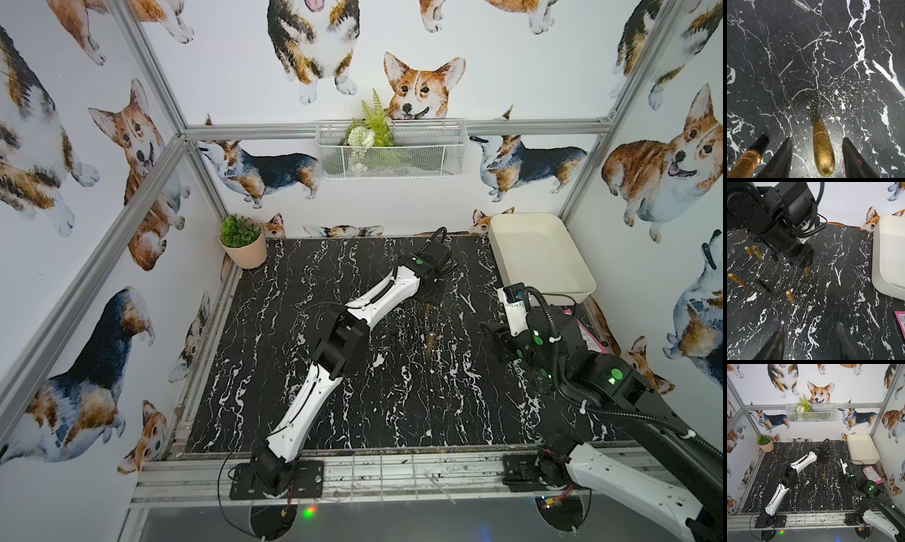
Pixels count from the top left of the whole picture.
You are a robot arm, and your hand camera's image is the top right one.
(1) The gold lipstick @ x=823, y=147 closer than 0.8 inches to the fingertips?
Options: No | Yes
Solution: Yes
